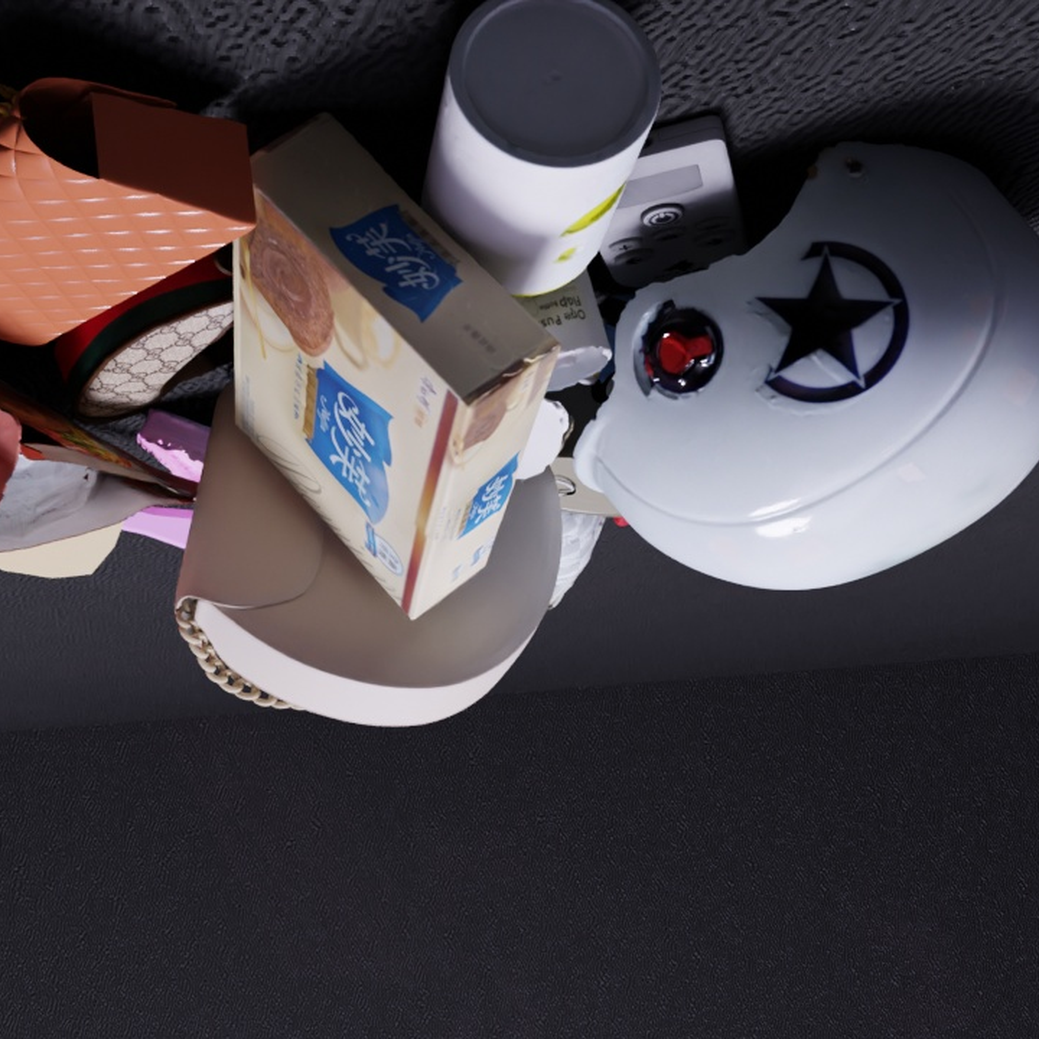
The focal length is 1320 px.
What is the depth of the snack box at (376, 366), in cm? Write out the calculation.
Edge pixels: (325, 115), (417, 616)
Real span ≈ 24.1 cm
Span in pixels = √((417 - 325)² + (616 - 115)²) = 509 px
Depth = focal length · real span / span in pixels = 1320 · 24.1 / 509 = 62.5 cm
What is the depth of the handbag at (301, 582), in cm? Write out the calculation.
Edge pixels: (192, 519), (548, 610)
Real span ≈ 21.0 cm
Span in pixels = √((548 - 192)² + (610 - 519)²) = 367 px
Depth = focal length · real span / span in pixels = 1320 · 21.0 / 367 = 75.5 cm
